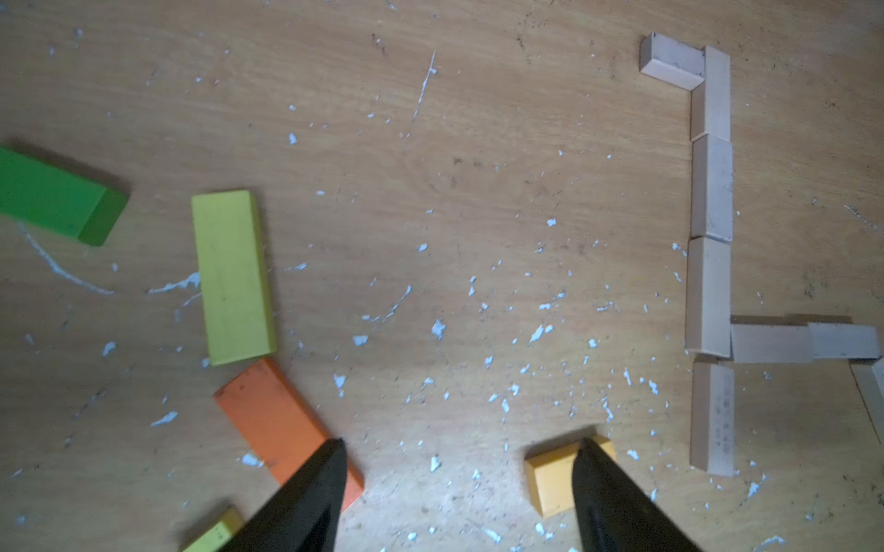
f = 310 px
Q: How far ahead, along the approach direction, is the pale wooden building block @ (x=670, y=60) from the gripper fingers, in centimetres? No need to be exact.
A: 26 centimetres
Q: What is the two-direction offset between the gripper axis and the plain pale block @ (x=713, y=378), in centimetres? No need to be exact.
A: Right by 20 centimetres; down by 8 centimetres
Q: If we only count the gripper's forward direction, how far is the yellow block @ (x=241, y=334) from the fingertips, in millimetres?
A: 74 millimetres
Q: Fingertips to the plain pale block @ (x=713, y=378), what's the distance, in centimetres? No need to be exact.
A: 25 centimetres
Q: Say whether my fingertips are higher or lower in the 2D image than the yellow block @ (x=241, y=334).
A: Lower
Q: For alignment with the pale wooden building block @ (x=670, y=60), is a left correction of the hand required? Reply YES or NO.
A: NO
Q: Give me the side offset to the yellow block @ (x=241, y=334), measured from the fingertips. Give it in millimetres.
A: Left by 114 millimetres
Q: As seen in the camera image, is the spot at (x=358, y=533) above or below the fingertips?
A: Below
